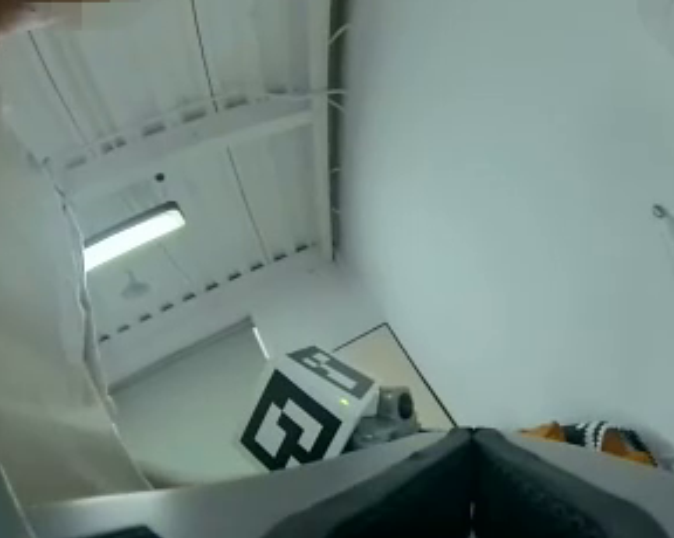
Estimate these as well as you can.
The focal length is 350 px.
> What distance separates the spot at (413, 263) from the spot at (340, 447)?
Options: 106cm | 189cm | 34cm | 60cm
189cm
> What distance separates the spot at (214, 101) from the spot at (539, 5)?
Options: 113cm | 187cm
187cm
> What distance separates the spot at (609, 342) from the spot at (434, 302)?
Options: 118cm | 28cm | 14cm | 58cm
118cm
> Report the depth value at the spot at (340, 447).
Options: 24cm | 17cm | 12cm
17cm
